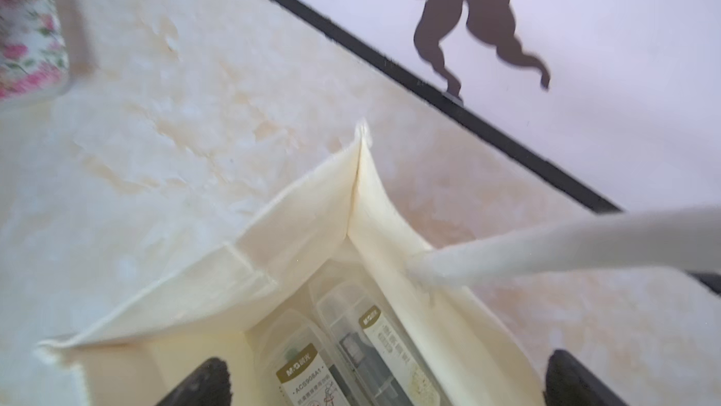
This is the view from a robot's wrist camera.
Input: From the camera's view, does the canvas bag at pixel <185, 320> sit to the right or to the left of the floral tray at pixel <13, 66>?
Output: right
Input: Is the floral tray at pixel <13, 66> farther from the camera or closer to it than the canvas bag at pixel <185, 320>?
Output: farther
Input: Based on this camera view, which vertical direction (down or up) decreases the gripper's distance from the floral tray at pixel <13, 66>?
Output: up
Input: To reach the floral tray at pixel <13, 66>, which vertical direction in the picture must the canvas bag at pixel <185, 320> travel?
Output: up
